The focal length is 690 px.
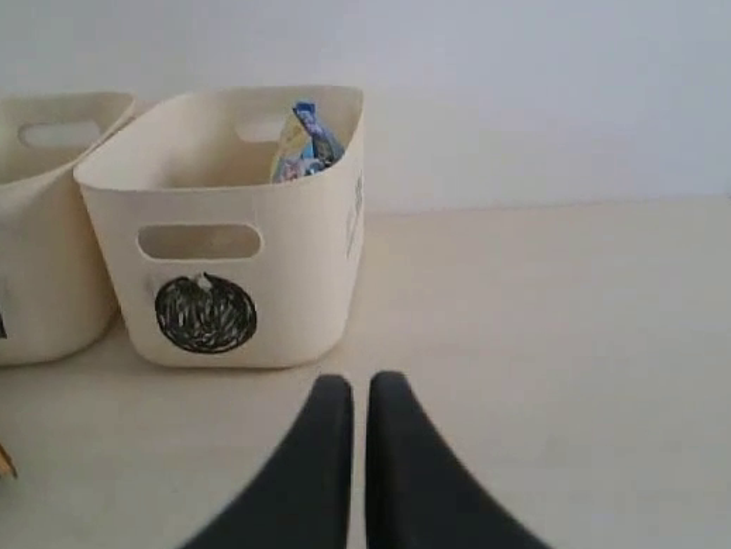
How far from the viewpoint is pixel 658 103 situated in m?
0.647

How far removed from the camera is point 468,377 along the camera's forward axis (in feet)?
1.538

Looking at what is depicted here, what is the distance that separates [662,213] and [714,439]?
0.320 metres

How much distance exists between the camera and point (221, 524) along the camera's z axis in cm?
7.4

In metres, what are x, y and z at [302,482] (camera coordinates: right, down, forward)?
(-0.007, 0.024, 0.083)

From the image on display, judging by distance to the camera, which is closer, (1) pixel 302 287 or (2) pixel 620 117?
(1) pixel 302 287

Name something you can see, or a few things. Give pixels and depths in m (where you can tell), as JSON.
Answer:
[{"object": "circle bin", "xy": [233, 230]}, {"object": "square bin", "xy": [0, 245], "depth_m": 0.456}]

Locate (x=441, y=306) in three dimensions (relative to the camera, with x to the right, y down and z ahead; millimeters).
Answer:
(60, 25, 551)

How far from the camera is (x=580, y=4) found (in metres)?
0.603

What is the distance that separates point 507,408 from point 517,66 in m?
0.339

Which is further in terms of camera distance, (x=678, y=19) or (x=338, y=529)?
(x=678, y=19)

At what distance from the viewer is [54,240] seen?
468 millimetres

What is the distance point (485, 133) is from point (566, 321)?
8.89 inches

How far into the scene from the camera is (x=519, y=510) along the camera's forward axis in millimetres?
371

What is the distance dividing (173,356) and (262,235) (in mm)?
125

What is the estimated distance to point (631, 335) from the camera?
1.638 ft

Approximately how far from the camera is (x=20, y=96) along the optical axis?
2.140ft

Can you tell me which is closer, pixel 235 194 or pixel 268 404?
pixel 235 194
